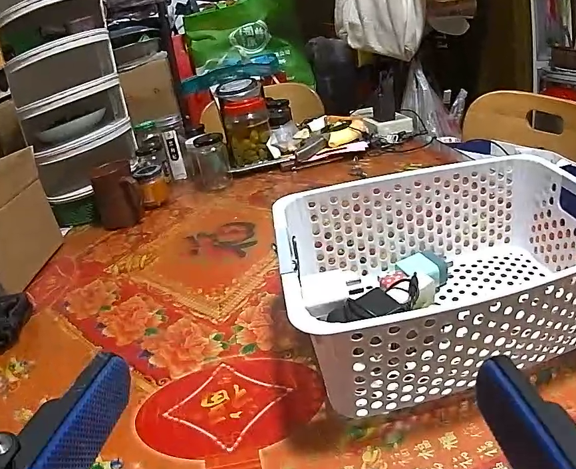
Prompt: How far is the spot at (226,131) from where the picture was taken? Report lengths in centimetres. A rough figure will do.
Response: 88 centimetres

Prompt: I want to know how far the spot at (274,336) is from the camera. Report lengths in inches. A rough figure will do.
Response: 17 inches

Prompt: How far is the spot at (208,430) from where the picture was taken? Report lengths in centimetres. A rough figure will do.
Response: 33 centimetres

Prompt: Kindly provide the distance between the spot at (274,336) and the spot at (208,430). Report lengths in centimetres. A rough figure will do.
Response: 13 centimetres

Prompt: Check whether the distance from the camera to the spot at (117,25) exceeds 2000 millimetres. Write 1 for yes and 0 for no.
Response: 0

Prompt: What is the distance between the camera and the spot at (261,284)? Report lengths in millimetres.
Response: 521 millimetres

